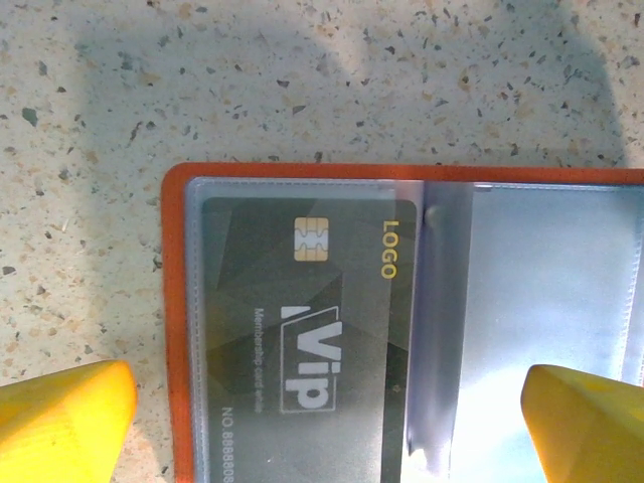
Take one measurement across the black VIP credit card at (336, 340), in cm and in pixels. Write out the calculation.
Actual span ≈ 5.5 cm
Edge pixels: (205, 340), (408, 340)
Apparent span = 408 − 205 = 203 px
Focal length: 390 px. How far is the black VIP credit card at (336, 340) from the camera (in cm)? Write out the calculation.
Depth = focal length × actual span ÷ apparent span = 390 × 5.5 ÷ 203 = 10.6 cm
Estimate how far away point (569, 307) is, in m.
0.118
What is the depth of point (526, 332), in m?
0.117
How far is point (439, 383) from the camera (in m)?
0.112
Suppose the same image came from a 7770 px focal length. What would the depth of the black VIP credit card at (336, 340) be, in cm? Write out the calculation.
Depth = focal length × actual span ÷ apparent span = 7770 × 5.5 ÷ 203 = 210.5 cm
